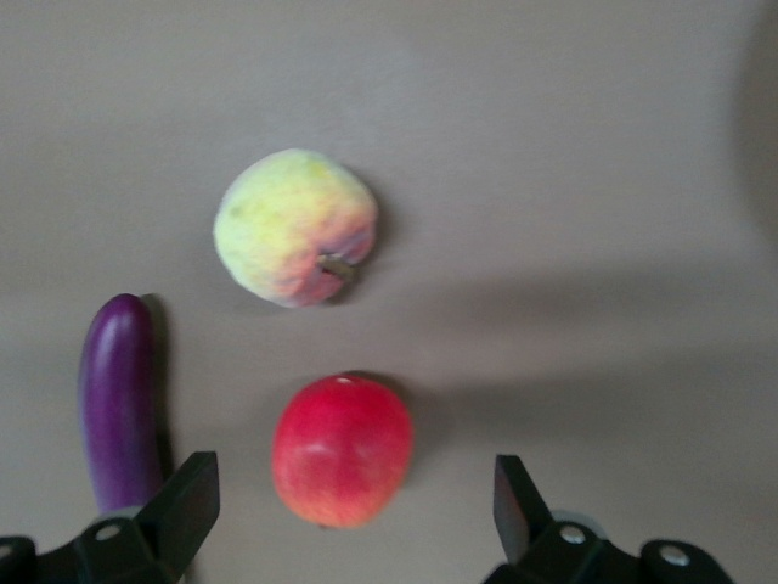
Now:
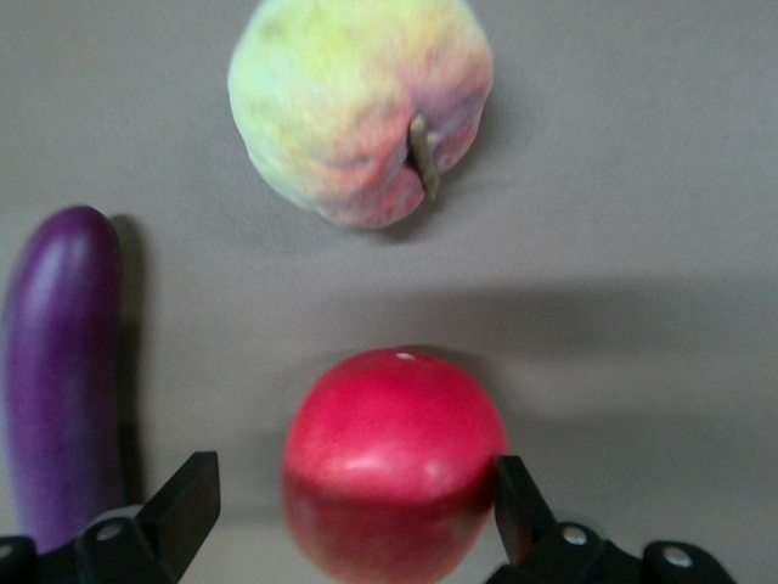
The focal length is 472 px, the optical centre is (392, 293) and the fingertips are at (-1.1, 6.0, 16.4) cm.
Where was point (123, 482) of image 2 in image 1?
[162, 474]
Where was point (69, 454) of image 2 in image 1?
[128, 457]
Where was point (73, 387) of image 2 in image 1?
[128, 413]
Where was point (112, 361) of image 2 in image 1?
[151, 393]
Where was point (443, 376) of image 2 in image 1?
[362, 392]
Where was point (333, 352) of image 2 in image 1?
[300, 377]
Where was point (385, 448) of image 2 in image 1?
[326, 438]
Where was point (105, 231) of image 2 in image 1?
[141, 310]
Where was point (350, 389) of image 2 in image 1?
[306, 405]
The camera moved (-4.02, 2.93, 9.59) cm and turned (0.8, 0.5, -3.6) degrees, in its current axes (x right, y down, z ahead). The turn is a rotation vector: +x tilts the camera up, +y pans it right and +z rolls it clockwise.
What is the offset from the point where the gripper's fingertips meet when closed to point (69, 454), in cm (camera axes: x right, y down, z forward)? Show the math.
Match in image 1: (128, 457)
Lens distortion: small
Corrected for the turn = (128, 457) rotated by (-0.8, -0.5, 3.6) degrees = (111, 448)
Shift in x = 111 - 69 = 42 px
Pixels from centre = 111 - 392 = -281 px
Depth = (focal length × move right - pixels from centre × move ahead) / shift = (472 × (-4.02) - (-281) × 9.59) / 42 = (-1897.44 - (-2694.79)) / 42 = 797.35 / 42 = 19.0 cm
Right of the camera ≈ -13.1 cm
Down from the camera ≈ 6.6 cm
Offset = (right, down, depth) - fingertips = (-13.1, 6.6, 19.0) - (-1.1, 6.0, 16.4) = (-12.0, 0.6, 2.6) cm
Would the fingertips close on that exact spot? no
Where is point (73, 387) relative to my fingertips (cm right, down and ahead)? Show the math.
Match in image 1: (128, 413)
Lens distortion: small
Corrected for the turn = (128, 413) rotated by (-0.8, -0.5, 3.6) degrees = (114, 404)
Shift in x = 114 - 73 = 41 px
Pixels from centre = 114 - 392 = -278 px
Depth = (focal length × move right - pixels from centre × move ahead) / shift = (472 × (-4.02) - (-278) × 9.59) / 41 = (-1897.44 - (-2666.02)) / 41 = 768.58 / 41 = 18.7 cm
Right of the camera ≈ -12.8 cm
Down from the camera ≈ 3.8 cm
Offset = (right, down, depth) - fingertips = (-12.8, 3.8, 18.7) - (-1.1, 6.0, 16.4) = (-11.7, -2.2, 2.3) cm
Would the fingertips close on that exact spot? no
